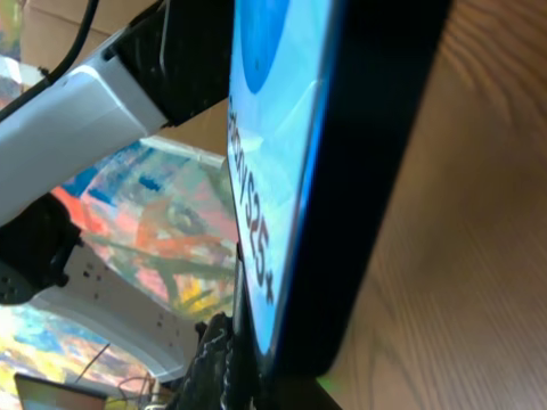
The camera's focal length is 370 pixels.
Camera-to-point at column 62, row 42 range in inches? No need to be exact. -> Around 29 inches.
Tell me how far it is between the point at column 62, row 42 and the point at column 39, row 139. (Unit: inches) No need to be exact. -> Around 26 inches.
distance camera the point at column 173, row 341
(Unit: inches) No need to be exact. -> Around 16 inches.
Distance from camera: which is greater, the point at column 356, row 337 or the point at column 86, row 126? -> The point at column 356, row 337.
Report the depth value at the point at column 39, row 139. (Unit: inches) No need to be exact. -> Around 8 inches.
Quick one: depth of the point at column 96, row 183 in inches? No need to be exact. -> Around 38 inches.
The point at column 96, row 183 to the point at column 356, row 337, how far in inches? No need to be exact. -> Around 32 inches.
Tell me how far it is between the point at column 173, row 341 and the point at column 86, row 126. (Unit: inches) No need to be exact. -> Around 11 inches.
